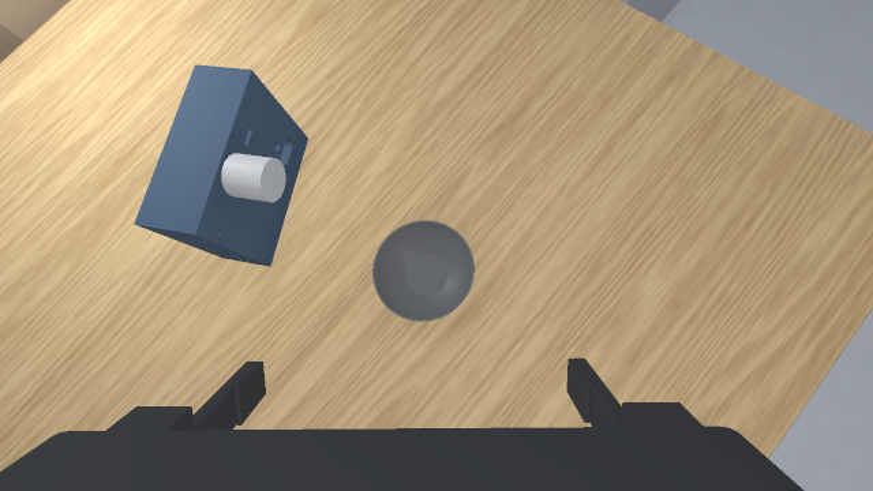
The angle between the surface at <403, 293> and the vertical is 57°.
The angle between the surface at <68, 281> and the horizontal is 0°.
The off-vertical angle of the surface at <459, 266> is 54°.
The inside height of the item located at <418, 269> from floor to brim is 1 inch.
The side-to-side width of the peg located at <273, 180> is 2 inches.
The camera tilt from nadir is 17°.
